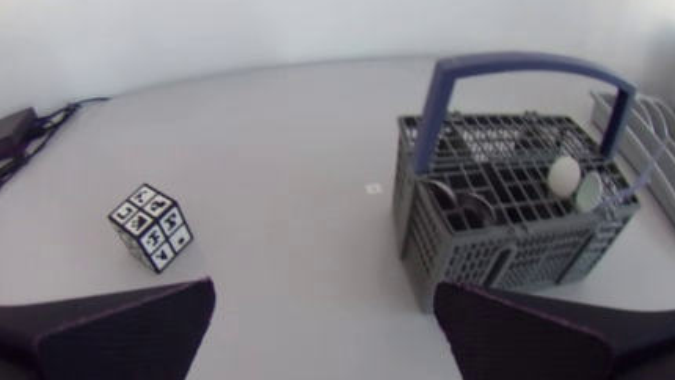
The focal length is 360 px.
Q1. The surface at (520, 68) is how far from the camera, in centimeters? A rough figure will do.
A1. 22 centimetres

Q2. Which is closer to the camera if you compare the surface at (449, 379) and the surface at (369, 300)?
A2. the surface at (449, 379)

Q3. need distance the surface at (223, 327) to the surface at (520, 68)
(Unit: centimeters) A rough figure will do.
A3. 33 centimetres

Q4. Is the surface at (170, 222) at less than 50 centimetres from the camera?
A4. yes

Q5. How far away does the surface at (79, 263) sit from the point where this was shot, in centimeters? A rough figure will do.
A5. 35 centimetres

